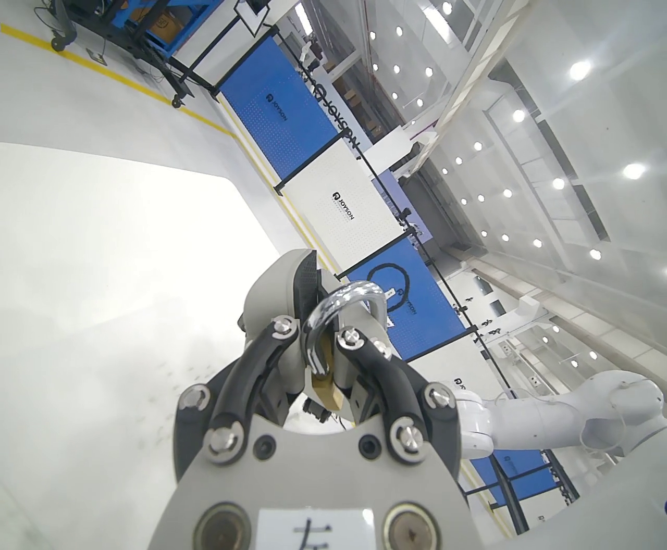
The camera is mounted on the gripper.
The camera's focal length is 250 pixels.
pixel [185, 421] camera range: 0.07 metres.
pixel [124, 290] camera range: 0.29 metres.
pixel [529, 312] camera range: 4.70 metres.
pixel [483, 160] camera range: 4.73 metres.
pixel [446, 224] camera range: 6.55 metres.
